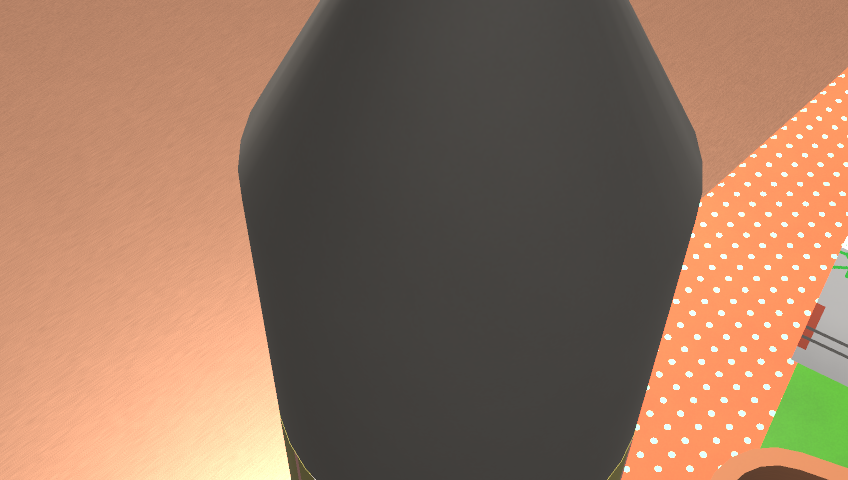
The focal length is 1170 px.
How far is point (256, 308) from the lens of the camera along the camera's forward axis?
4.122 ft

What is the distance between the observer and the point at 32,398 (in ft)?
3.885

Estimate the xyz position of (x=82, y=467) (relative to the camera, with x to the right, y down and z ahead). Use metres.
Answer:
(-0.333, 0.222, 1.135)

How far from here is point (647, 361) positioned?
9.19 inches

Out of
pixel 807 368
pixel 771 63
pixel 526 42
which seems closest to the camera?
pixel 526 42

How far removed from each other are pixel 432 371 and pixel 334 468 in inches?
2.25

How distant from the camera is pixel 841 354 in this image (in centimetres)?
45.0

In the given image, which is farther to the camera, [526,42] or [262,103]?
[262,103]

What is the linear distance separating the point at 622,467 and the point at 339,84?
0.134 m

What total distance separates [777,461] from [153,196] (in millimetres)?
1044

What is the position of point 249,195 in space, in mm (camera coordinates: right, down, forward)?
(-32, -8, 212)

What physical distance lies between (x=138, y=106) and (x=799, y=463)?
116.8 cm

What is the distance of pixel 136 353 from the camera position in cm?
121.9

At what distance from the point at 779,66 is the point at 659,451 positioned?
116.1cm

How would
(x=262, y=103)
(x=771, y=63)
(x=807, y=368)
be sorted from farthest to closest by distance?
(x=771, y=63)
(x=807, y=368)
(x=262, y=103)

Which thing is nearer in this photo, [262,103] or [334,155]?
[334,155]

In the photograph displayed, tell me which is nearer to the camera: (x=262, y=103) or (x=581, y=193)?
(x=581, y=193)

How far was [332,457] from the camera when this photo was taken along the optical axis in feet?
0.806

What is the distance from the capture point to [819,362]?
0.460 m

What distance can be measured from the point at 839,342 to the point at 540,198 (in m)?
0.299

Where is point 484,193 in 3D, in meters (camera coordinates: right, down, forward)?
(0.010, -0.007, 0.184)

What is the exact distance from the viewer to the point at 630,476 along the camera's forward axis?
0.436m

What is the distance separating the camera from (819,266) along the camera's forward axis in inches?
19.67
